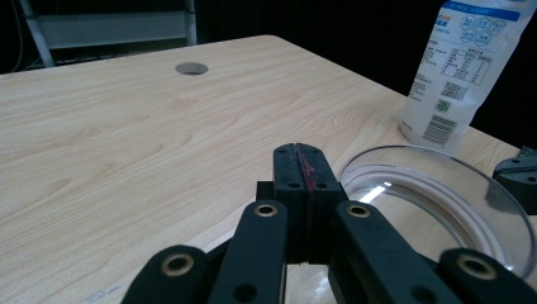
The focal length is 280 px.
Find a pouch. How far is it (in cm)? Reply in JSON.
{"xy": [465, 70], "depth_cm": 28.1}
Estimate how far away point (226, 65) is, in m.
0.454
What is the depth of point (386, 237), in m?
0.062
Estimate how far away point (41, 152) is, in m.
0.253
